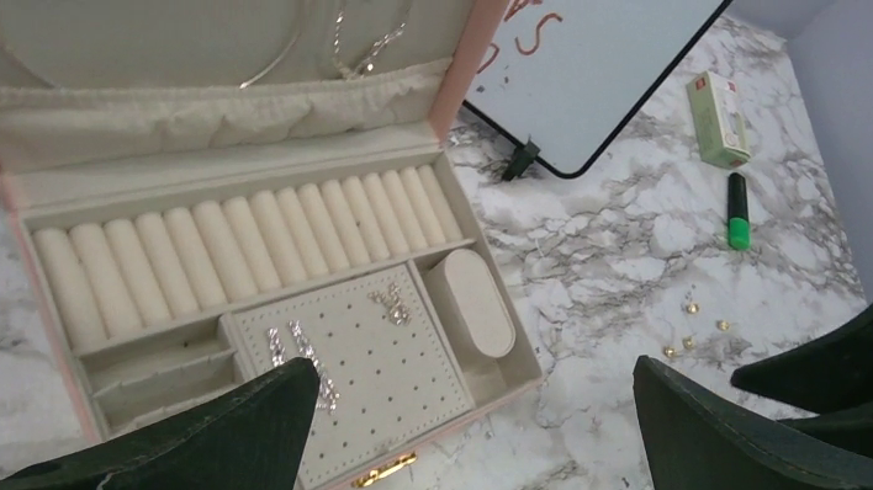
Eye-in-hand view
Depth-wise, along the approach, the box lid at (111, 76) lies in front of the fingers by 130 millimetres.
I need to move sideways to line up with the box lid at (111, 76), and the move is 151 millimetres left.
